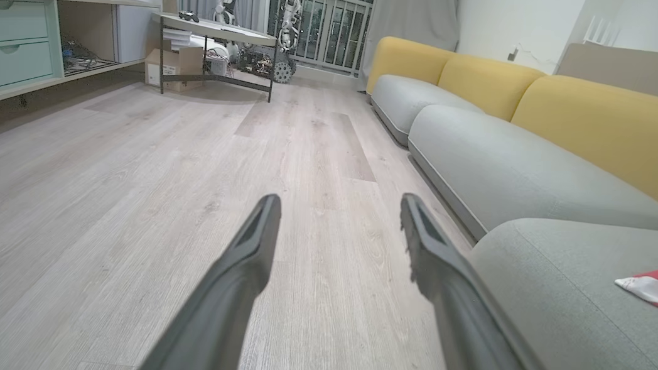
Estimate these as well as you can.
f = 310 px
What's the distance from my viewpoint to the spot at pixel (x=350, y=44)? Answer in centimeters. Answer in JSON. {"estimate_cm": 375.5}
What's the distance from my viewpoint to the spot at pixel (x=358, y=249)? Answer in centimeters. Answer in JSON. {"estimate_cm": 98.9}
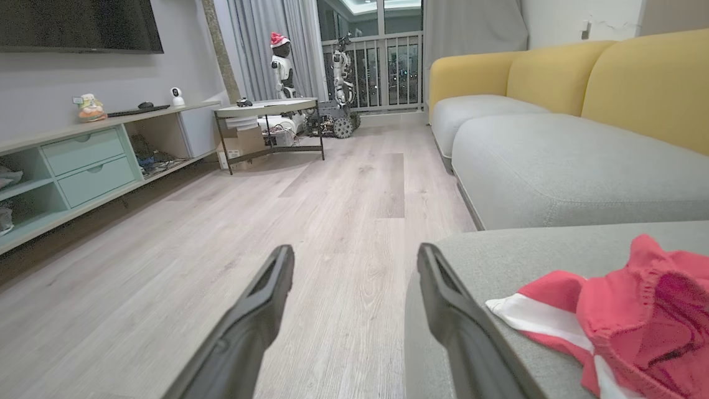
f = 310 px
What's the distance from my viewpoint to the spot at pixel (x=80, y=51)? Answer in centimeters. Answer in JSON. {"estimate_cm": 171.8}
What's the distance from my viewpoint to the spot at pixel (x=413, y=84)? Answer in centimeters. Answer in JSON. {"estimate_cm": 383.3}
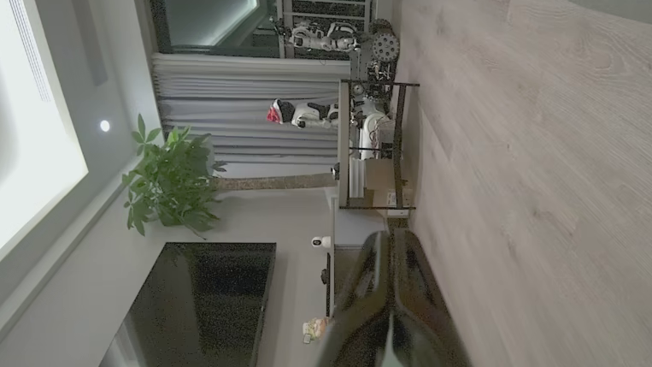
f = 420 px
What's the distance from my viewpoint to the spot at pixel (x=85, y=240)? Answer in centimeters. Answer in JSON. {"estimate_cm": 325.2}
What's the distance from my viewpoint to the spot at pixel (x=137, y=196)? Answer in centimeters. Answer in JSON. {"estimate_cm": 330.7}
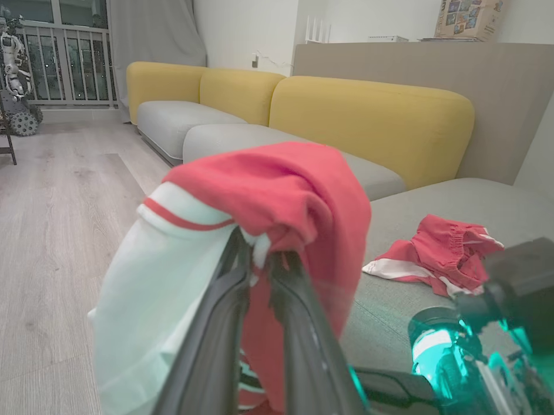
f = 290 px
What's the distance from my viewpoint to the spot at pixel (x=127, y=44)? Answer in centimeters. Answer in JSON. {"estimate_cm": 297.0}
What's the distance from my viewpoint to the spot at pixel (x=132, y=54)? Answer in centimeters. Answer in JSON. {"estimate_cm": 301.5}
